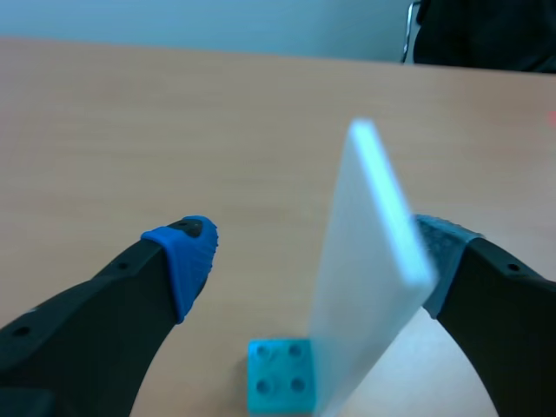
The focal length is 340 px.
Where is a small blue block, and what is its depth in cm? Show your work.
Position in the image: (281, 377)
Endpoints: (248, 376), (314, 376)
Span in the image = 314 - 248 = 66 px
Physical span ≈ 3.2 cm
Depth = focal length * physical span / span in the image = 340 * 3.2 / 66 = 16.5 cm
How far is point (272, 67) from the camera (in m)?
0.41
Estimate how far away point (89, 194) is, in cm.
26.4
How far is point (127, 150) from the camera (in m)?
0.30
